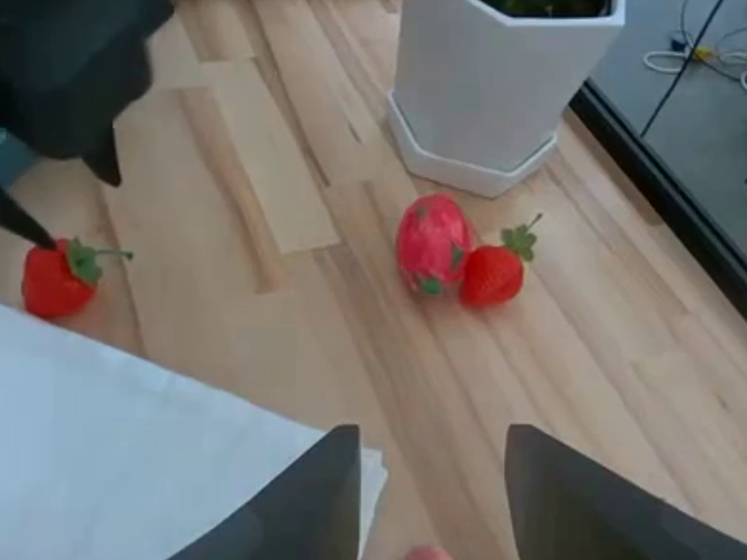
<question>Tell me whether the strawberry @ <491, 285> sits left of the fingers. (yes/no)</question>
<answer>no</answer>
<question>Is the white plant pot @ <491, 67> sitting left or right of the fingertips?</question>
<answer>right</answer>
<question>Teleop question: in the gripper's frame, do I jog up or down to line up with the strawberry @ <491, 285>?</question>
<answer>down</answer>
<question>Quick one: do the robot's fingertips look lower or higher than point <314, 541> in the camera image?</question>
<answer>higher</answer>
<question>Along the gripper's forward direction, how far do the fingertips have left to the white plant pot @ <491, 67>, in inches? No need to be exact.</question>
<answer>12</answer>
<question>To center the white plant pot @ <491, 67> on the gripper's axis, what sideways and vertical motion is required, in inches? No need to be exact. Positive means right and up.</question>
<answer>(2, 3)</answer>
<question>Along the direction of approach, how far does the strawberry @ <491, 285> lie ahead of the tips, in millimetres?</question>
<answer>272</answer>
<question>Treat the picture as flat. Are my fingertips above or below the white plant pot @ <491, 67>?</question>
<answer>below</answer>
